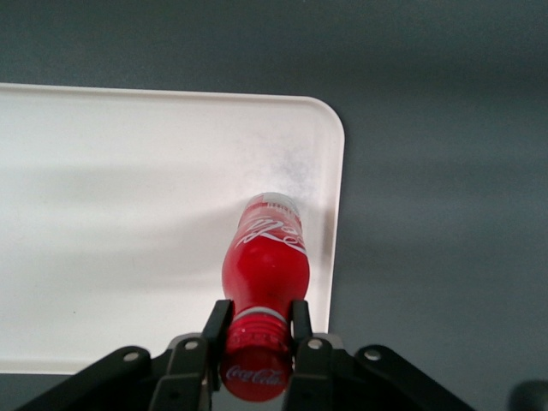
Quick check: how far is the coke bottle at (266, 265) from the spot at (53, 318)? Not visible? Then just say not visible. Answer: 0.269m
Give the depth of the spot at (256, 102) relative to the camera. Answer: 0.271m
